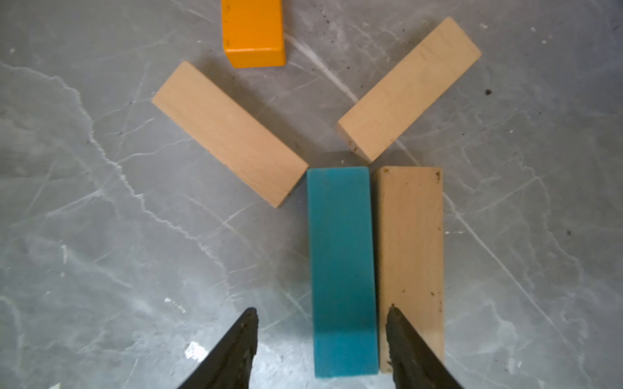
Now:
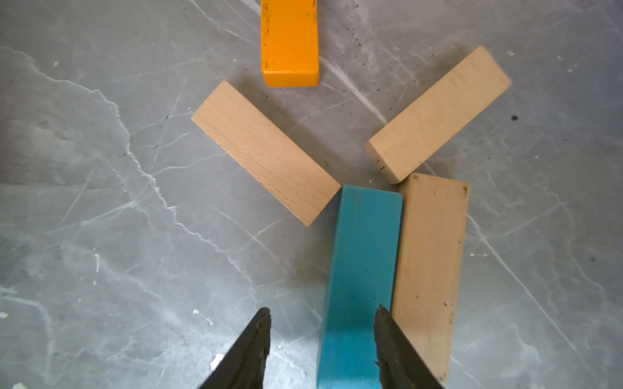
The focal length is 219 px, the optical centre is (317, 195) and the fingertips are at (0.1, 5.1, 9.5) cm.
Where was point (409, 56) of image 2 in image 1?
[379, 32]
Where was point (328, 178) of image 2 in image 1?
[295, 158]
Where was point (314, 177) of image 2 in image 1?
[281, 158]
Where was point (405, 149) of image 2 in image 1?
[375, 128]
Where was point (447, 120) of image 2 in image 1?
[417, 96]
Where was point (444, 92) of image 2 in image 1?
[413, 66]
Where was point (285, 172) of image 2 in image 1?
[250, 153]
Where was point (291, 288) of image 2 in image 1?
[265, 272]
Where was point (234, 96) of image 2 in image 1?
[196, 77]
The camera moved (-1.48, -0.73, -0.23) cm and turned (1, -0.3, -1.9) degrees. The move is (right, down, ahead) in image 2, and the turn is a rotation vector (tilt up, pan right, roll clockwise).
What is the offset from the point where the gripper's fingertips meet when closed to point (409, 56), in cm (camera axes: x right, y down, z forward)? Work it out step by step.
Same point in image 1: (379, 32)
Lens distortion: small
Corrected for the turn = (379, 32) rotated by (-1, 0.3, 1.9) degrees = (385, 40)
Parallax in x = 385 − 409 = -24 px
Pixels from centre = 385 − 317 = 68 px
Depth = (focal length × move right − pixels from centre × move ahead) ÷ parallax = (219 × (-1.48) − 68 × (-0.23)) ÷ (-24) = (-324.12 − (-15.64)) ÷ (-24) = -308.48 ÷ (-24) = 12.9 cm
Right of the camera ≈ 5.3 cm
Down from the camera ≈ -7.7 cm
Offset = (right, down, depth) − fingertips = (5.3, -7.7, 12.9) − (0.1, 5.1, 9.5) = (5.2, -12.8, 3.4) cm
Between the fingers? no
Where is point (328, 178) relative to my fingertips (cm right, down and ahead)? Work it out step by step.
Same point in image 1: (295, 158)
Lens distortion: small
Corrected for the turn = (295, 158) rotated by (-1, 0.3, 1.9) degrees = (297, 161)
Parallax in x = 297 − 328 = -31 px
Pixels from centre = 297 − 317 = -20 px
Depth = (focal length × move right − pixels from centre × move ahead) ÷ parallax = (219 × (-1.48) − (-20) × (-0.23)) ÷ (-31) = (-324.12 − 4.6) ÷ (-31) = -328.72 ÷ (-31) = 10.6 cm
Right of the camera = (x − centre x) × depth ÷ focal length = (328 − 317) × 10.6 ÷ 219 = 0.5 cm
Down from the camera = (y − centre y) × depth ÷ focal length = (178 − 195) × 10.6 ÷ 219 = -0.8 cm
Offset = (right, down, depth) − fingertips = (0.5, -0.8, 10.6) − (0.1, 5.1, 9.5) = (0.4, -5.9, 1.1) cm
Between the fingers? no
